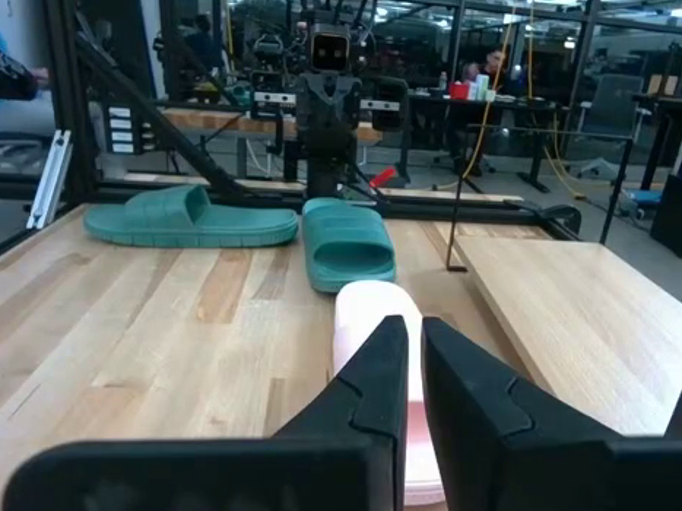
Say the depth of point (250, 234). -> 0.610 m
What's the distance between point (586, 158) and point (584, 35)? -> 1.137 m
How far does the camera sit from point (637, 189)? -> 3.978 m
which is deeper point (75, 183) or point (193, 221) -> point (75, 183)
distance camera point (75, 177) -> 0.717 m
What's the camera's distance to point (584, 35)? -> 4.253 m
Work out how far point (586, 158) is from the camera's viewpoint. -> 4.491 m
